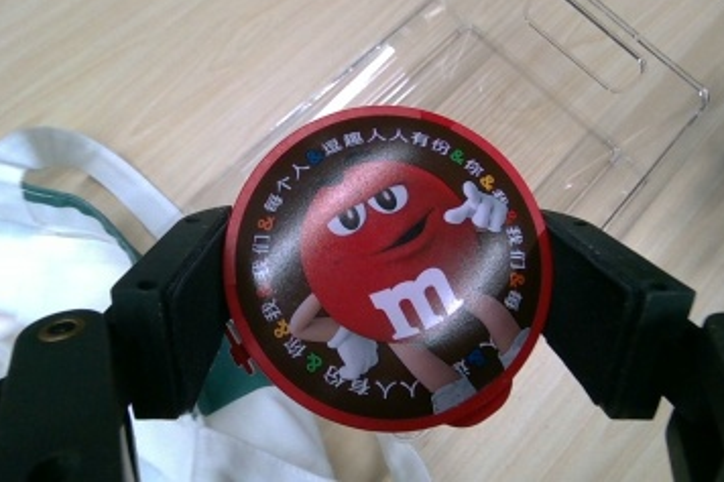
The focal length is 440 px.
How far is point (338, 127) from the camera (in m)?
0.093
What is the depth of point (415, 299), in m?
0.086
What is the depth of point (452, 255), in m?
0.088
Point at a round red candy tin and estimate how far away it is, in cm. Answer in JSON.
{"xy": [389, 269], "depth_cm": 8.7}
